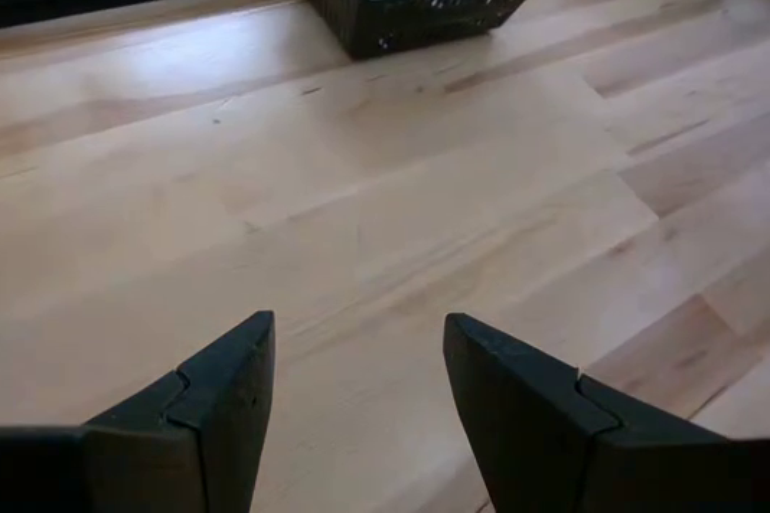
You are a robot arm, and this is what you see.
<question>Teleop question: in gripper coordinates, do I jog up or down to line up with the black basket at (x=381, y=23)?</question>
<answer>Up.</answer>
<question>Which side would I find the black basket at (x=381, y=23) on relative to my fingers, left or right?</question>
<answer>Right.</answer>
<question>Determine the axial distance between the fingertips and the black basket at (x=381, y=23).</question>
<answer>0.21 metres.</answer>
